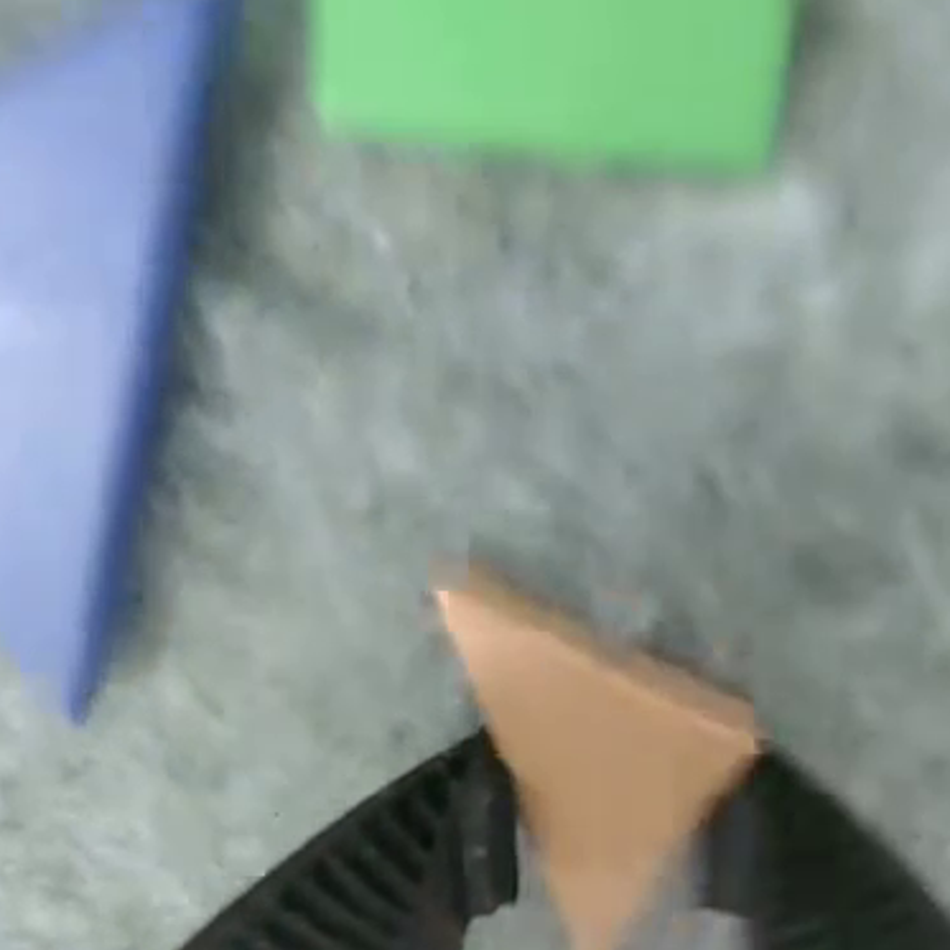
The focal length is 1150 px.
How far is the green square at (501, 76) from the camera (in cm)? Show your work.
Real size ~ 3.9 cm
Opposite edges: (309, 76), (785, 76)
Size in pixels = 785 - 309 = 476 px
Distance from the camera = focal length * real size / size in pixels = 1150 * 3.9 / 476 = 9.4 cm
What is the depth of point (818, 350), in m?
0.107
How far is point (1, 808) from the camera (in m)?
0.127
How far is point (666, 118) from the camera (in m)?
0.095
